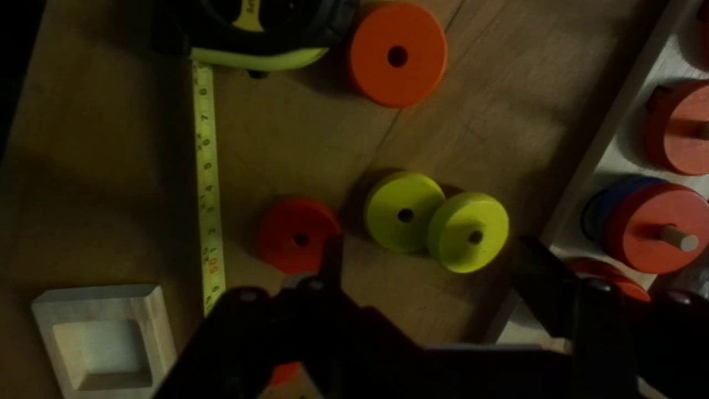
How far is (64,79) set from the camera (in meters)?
0.17

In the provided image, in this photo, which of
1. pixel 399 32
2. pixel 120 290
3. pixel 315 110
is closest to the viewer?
pixel 399 32

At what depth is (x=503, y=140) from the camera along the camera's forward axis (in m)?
0.18

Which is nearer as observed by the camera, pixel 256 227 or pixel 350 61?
pixel 350 61

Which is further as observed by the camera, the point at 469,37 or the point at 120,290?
the point at 120,290

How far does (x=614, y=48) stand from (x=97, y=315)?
25.9cm

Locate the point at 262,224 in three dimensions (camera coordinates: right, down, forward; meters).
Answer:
(-0.042, 0.010, 0.181)

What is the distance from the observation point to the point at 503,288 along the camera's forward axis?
201 mm

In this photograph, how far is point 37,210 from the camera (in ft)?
0.61

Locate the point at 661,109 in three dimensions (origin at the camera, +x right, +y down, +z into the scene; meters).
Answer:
(0.119, -0.036, 0.159)

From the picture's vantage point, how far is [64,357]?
20.0 cm

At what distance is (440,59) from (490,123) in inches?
1.68

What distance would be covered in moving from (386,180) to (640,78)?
0.11 metres

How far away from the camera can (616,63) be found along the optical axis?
0.17 meters

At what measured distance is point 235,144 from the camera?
0.18 m

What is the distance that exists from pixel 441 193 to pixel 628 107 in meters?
0.08

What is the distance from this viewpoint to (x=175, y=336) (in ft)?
0.69

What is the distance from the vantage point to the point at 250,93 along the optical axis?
0.17 m

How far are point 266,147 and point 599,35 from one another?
0.15 m

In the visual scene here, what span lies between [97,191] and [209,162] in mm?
58

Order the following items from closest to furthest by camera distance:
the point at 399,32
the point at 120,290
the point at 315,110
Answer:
the point at 399,32 → the point at 315,110 → the point at 120,290

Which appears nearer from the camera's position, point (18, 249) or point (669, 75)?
point (669, 75)

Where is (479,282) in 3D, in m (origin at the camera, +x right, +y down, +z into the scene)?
(0.060, 0.040, 0.200)
